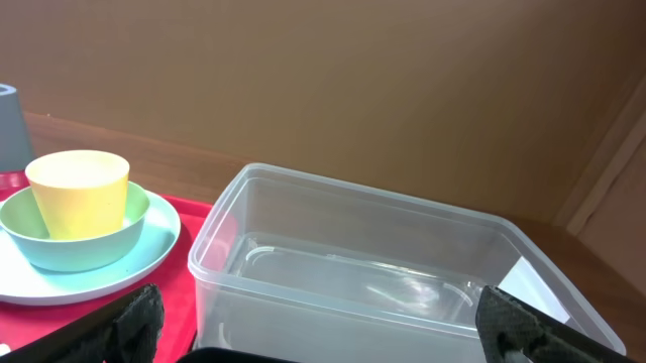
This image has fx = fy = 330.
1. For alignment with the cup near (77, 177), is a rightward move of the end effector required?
no
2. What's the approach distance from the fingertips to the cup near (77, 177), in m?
around 0.184 meters
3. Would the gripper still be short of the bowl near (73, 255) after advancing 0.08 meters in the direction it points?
yes
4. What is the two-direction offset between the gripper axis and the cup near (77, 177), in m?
0.212 meters to the left and 0.044 meters down
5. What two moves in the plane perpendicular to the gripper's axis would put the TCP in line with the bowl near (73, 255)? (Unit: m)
0.212 meters to the left and 0.102 meters down
